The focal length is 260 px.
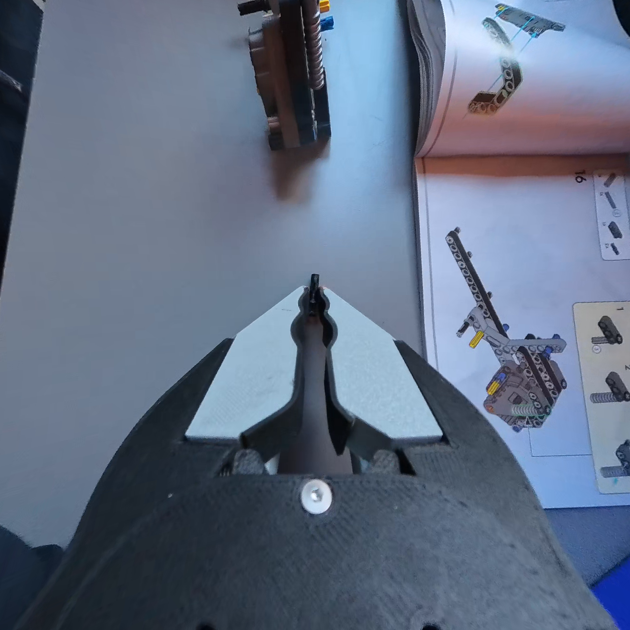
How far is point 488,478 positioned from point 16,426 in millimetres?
227

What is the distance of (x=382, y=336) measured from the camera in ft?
0.321

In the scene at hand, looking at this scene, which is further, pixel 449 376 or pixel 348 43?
pixel 348 43

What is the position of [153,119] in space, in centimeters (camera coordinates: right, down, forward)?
(-10.2, -12.4, 16.8)

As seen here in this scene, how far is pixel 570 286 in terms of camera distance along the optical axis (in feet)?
0.493

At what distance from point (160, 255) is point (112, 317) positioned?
1.78 inches

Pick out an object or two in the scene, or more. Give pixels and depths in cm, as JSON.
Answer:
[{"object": "manual", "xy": [511, 238], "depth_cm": 15.4}, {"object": "model", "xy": [293, 85], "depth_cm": 11.7}, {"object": "table", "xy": [153, 204], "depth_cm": 16.2}]

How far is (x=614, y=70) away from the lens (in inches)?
4.96

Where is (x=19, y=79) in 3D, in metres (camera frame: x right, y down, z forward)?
(-0.197, -0.157, 0.177)

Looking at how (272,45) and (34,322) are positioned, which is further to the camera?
(34,322)

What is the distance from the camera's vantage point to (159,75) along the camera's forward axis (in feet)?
0.560

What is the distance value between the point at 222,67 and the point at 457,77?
14.3cm

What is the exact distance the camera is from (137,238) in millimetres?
160

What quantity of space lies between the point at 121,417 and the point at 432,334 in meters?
0.181

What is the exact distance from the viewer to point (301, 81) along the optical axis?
0.383 feet

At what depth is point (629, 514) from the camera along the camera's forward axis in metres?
0.139

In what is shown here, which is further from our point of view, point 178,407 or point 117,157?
point 117,157

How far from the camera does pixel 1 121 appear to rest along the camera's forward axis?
0.171 m
